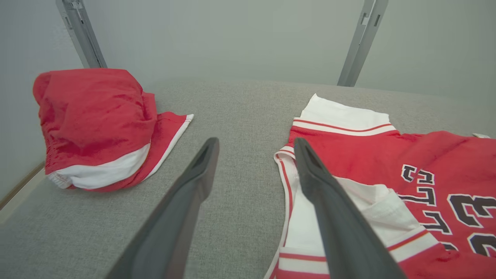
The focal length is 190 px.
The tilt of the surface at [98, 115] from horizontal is 28°.
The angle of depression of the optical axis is 47°.
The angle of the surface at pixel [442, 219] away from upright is 87°.
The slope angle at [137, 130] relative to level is 62°.
